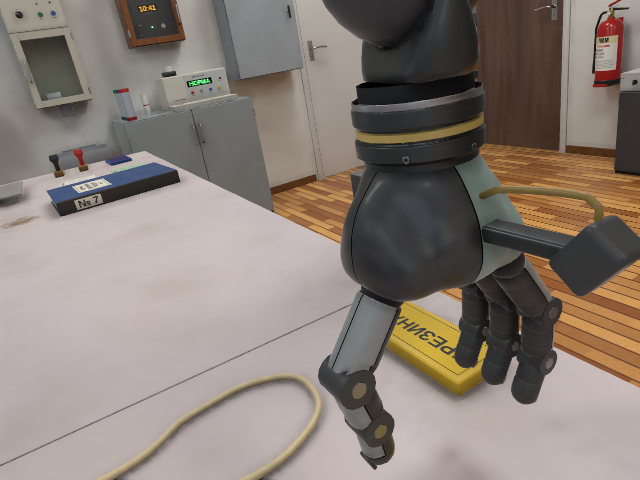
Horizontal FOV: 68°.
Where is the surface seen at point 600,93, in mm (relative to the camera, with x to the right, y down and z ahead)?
(1898, -991, 3211)

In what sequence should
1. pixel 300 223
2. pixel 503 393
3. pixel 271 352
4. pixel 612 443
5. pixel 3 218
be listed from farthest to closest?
pixel 300 223, pixel 3 218, pixel 271 352, pixel 503 393, pixel 612 443

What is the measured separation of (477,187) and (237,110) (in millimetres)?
2976

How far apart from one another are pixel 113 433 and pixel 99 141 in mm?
3065

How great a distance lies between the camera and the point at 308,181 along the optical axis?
12.869ft

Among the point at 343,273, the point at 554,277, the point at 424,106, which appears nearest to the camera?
the point at 424,106

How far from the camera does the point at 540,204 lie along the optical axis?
106.34 inches

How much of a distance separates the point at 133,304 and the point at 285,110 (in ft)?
10.64

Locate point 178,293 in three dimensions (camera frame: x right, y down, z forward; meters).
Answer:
(-0.188, 0.071, 0.630)

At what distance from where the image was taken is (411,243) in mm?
205

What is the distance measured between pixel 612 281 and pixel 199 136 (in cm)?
231.5

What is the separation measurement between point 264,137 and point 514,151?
2.00 metres

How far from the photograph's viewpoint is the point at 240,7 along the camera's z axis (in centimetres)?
310.5

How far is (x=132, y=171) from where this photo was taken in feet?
4.37

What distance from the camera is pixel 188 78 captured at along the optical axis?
3001 mm

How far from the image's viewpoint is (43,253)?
88.4 cm

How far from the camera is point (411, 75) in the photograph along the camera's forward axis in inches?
7.26

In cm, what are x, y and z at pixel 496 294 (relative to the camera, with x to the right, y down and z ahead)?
(10.2, 3.2, 27.5)

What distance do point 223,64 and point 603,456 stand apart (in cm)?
345.7

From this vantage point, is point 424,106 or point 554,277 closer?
point 424,106

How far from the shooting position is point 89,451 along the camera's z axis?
0.38m

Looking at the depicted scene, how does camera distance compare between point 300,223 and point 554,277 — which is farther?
point 300,223

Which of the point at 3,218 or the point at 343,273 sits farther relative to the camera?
the point at 3,218
